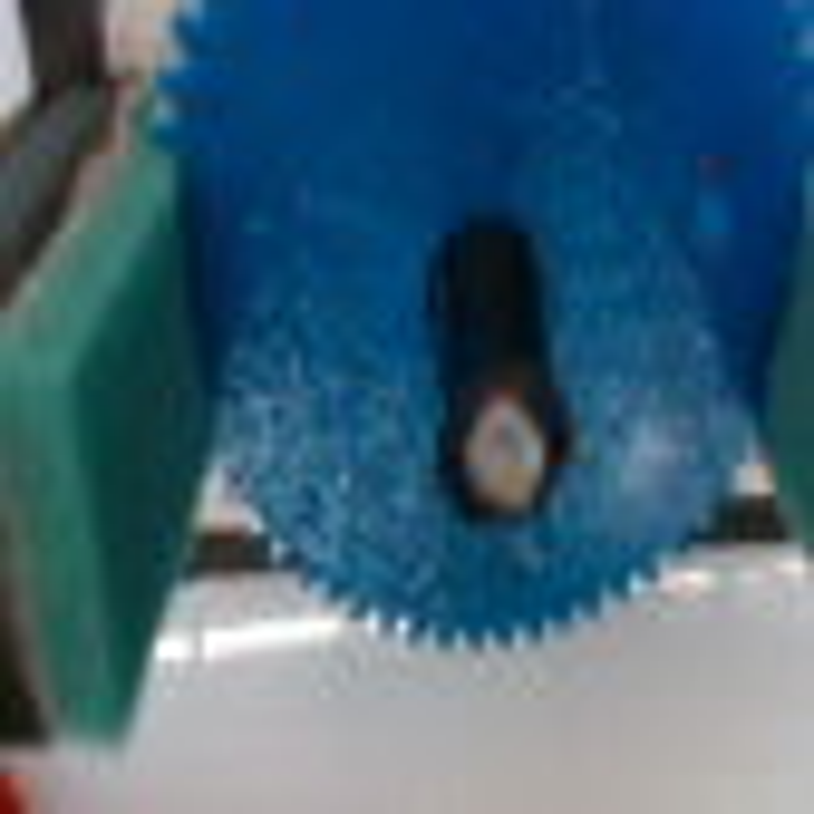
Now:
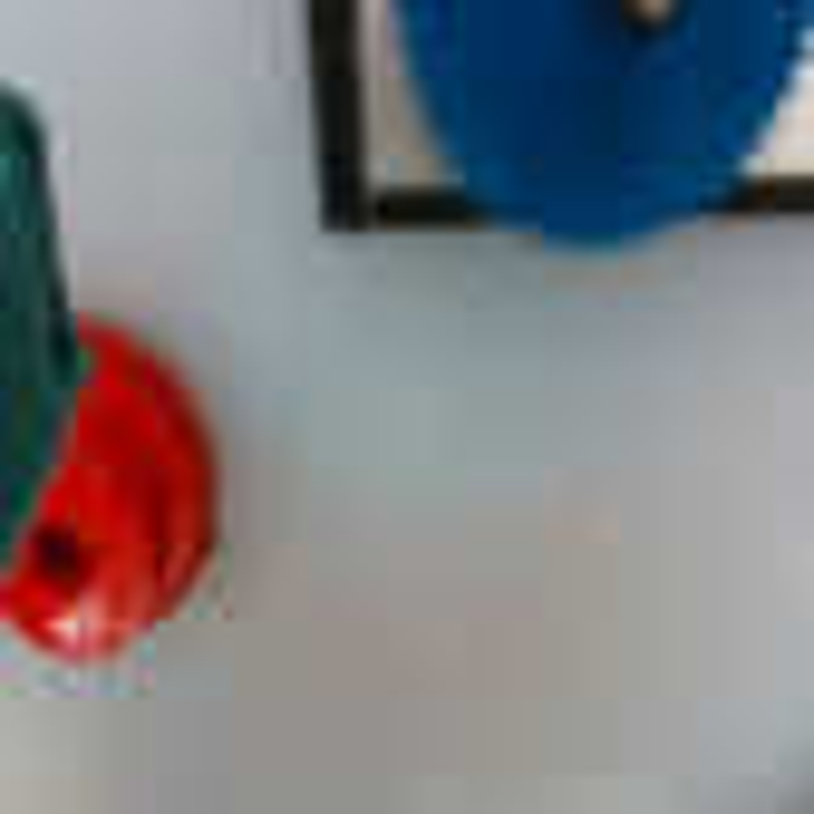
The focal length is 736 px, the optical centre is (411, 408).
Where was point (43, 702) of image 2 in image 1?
out of view
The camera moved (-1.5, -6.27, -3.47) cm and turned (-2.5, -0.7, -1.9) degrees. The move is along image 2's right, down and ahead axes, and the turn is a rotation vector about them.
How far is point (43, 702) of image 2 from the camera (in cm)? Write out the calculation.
In image 1: out of view, so can't triangulate
Depth by eye ≈ 37.3 cm
